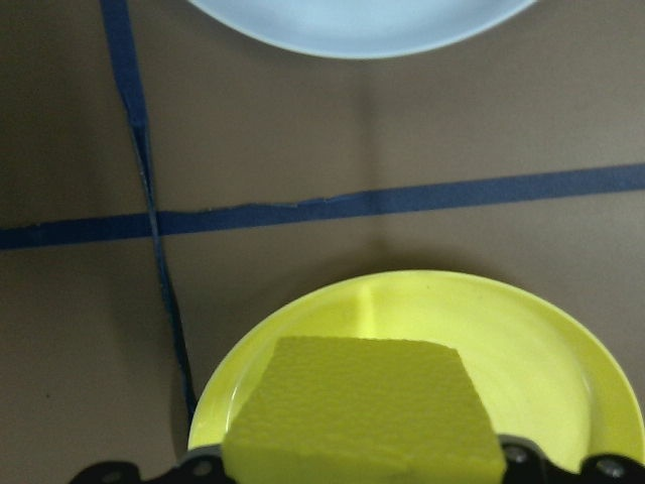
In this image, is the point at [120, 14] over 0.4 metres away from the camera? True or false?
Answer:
false
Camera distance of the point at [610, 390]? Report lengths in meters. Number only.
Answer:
0.193
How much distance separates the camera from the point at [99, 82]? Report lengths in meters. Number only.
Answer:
0.180
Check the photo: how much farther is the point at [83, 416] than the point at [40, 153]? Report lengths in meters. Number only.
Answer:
0.033
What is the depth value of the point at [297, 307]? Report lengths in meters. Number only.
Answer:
0.192
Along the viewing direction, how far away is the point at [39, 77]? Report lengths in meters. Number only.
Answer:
0.181
